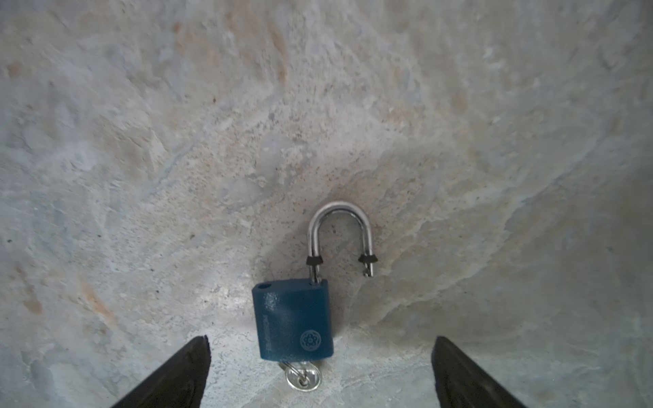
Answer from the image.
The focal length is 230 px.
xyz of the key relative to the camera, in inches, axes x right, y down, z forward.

-0.2, 3.2, 5.0

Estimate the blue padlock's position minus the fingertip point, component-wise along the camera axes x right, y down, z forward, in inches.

-0.4, -0.3, 0.6

